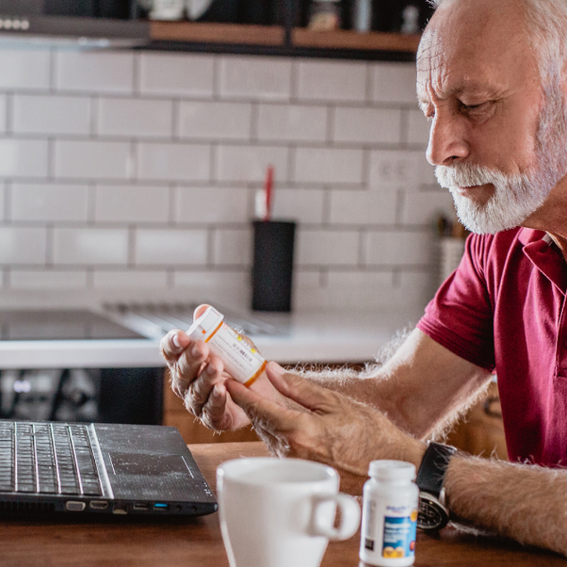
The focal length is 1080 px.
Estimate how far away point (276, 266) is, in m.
2.875
